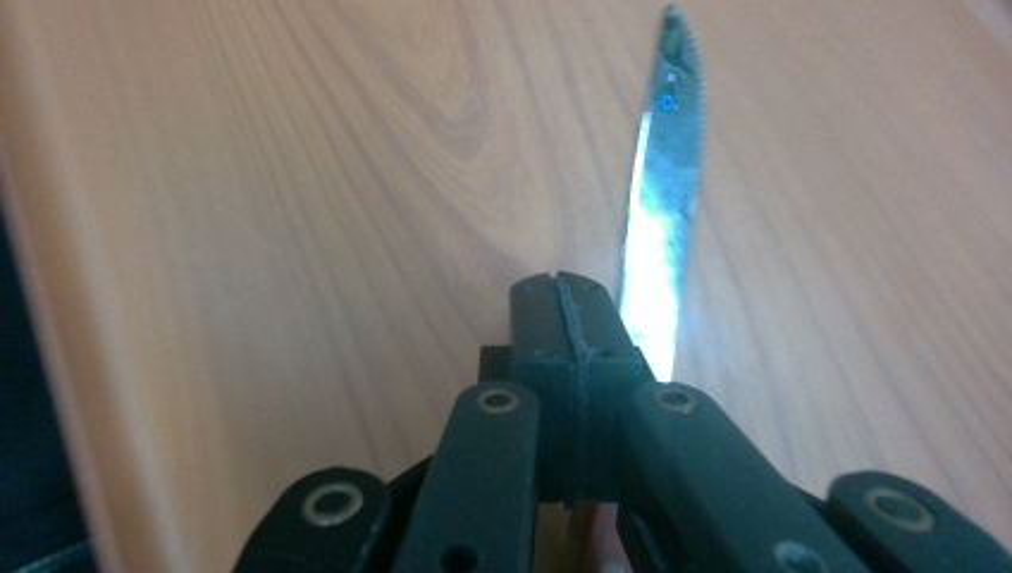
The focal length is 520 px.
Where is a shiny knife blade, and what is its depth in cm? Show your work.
Pixel: (662, 216)
Edge pixels: (630, 187), (696, 196)
Apparent size = sqrt((696 - 630)^2 + (196 - 187)^2) = 67 px
Real size ≈ 1.7 cm
Depth = focal length * real size / apparent size = 520 * 1.7 / 67 = 13.2 cm
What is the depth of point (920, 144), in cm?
12.7
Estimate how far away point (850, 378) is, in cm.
11.9
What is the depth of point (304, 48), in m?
0.151
